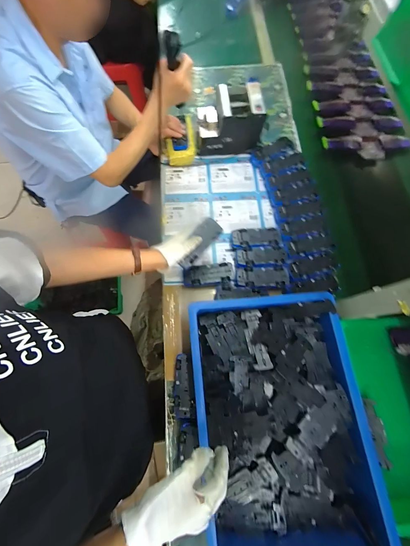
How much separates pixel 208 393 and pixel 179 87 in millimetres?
702

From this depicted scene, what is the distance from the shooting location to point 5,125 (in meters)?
0.524

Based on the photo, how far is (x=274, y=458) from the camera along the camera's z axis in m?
0.486

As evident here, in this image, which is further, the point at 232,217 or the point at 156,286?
the point at 156,286

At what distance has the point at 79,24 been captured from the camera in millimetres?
497

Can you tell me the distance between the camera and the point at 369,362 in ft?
2.145

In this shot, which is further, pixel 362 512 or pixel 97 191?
pixel 97 191

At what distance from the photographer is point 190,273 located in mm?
637

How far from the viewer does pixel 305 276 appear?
645 millimetres

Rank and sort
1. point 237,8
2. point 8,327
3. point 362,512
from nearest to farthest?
point 8,327
point 362,512
point 237,8

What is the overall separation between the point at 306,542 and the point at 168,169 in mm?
901

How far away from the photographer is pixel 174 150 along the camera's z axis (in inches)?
28.58

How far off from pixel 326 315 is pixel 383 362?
0.211 m

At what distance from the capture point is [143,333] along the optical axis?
3.608 feet

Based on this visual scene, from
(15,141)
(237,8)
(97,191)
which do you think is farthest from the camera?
(237,8)

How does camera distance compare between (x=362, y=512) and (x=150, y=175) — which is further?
(x=150, y=175)

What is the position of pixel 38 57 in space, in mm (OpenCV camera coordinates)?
(-379, -488, 490)

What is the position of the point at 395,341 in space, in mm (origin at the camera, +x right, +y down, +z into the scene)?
(440, 158, 644)

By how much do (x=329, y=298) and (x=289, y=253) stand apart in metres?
0.169

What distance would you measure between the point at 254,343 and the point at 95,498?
1.233ft

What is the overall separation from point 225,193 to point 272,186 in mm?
136

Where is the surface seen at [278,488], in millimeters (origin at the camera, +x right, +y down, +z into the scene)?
(133, 409, 502)

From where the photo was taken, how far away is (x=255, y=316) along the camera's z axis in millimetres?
569
